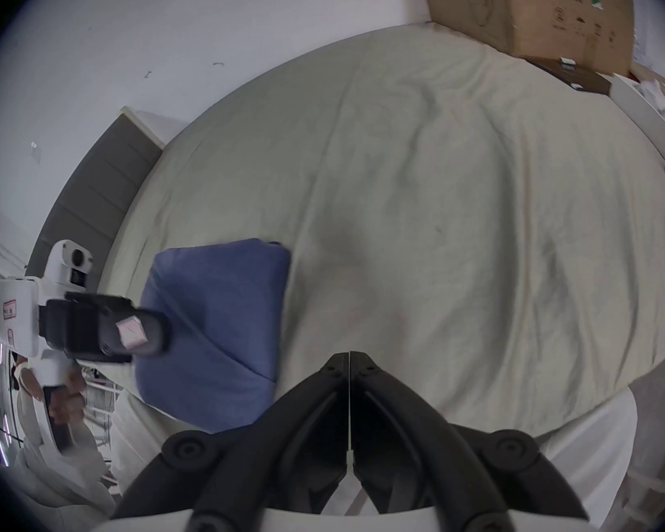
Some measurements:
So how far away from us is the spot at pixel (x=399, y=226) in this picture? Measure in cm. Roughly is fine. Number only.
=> 20
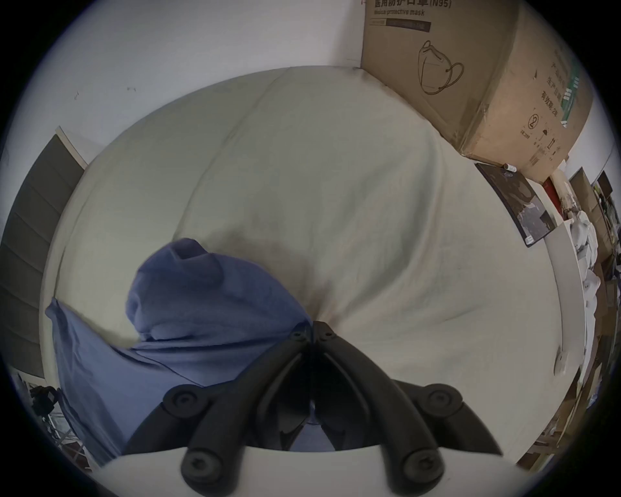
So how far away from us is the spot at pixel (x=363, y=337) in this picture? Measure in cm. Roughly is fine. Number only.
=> 12
